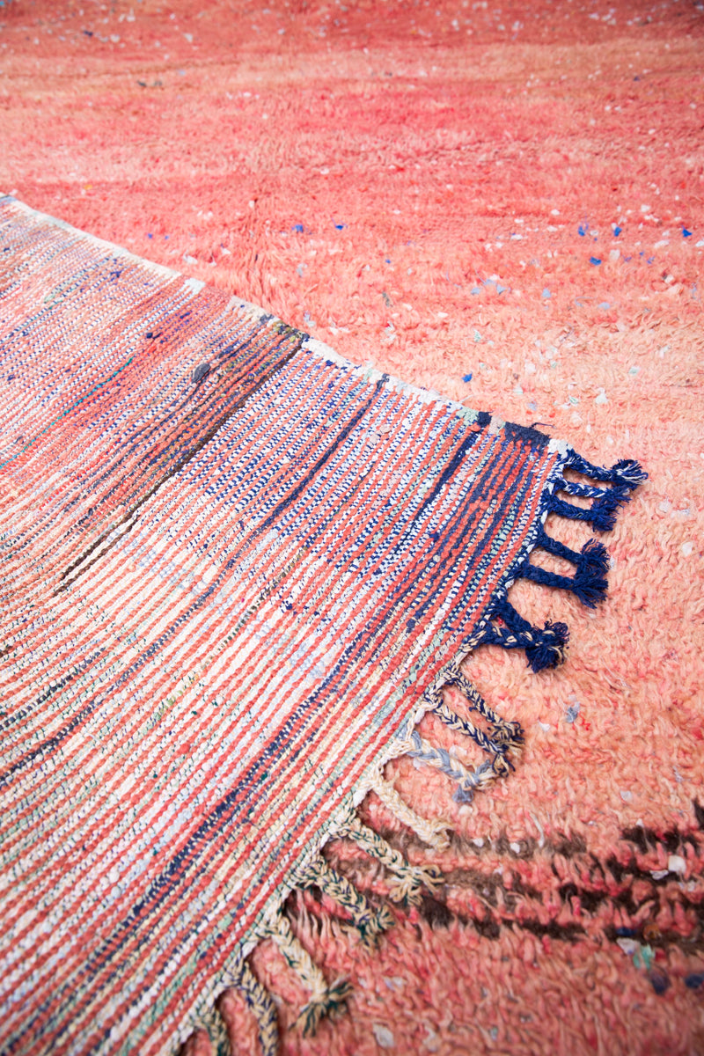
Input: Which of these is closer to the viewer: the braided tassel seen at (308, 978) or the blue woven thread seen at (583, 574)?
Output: the braided tassel
